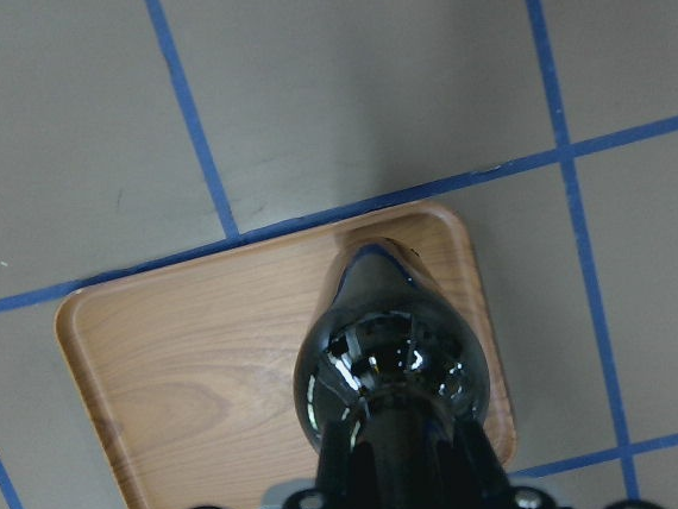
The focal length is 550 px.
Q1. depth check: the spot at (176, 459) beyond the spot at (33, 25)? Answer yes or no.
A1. yes

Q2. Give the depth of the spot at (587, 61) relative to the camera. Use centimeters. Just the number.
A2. 37.0

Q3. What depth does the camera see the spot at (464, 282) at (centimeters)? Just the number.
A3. 40.2

